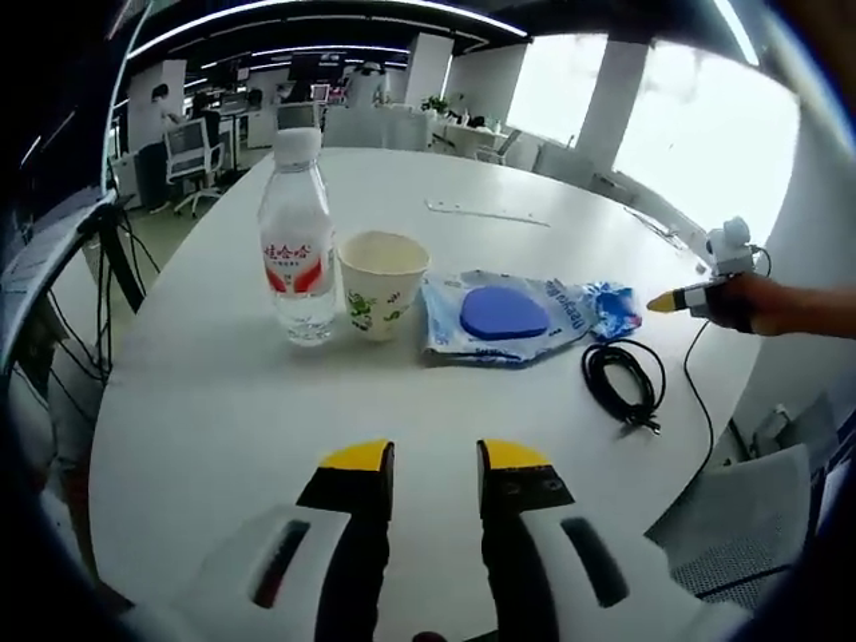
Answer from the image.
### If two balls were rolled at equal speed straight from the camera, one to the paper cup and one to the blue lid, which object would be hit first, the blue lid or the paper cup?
the paper cup

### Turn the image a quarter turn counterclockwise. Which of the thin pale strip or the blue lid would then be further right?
the blue lid

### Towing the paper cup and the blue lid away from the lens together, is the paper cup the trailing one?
yes

